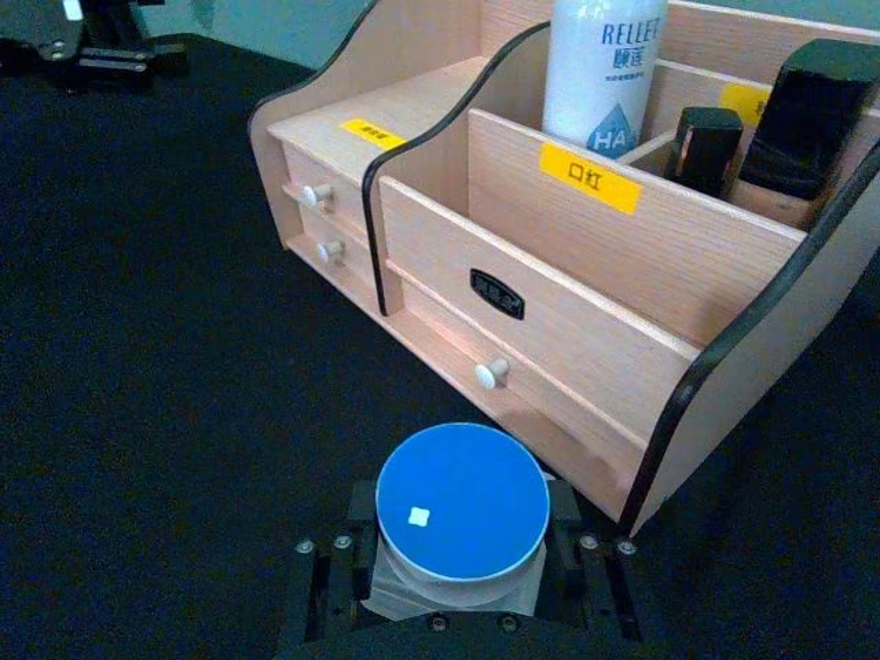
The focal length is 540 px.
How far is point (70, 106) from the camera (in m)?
0.584
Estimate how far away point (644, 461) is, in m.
0.171
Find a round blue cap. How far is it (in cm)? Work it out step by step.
Pixel: (462, 495)
Opposite edges: (377, 502), (549, 502)
Size in pixels = 549 − 377 = 172 px
True size ≈ 4.6 cm
Distance = focal length × true size / size in pixels = 540 × 4.6 / 172 = 14.4 cm
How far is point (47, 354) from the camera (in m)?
0.304
